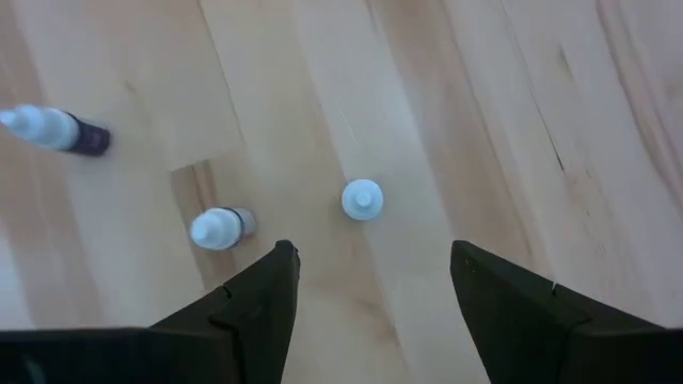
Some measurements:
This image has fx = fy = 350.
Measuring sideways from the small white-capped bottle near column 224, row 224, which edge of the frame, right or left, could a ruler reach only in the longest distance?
right
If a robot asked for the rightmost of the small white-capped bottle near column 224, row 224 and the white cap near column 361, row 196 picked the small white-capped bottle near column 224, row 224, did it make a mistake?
yes
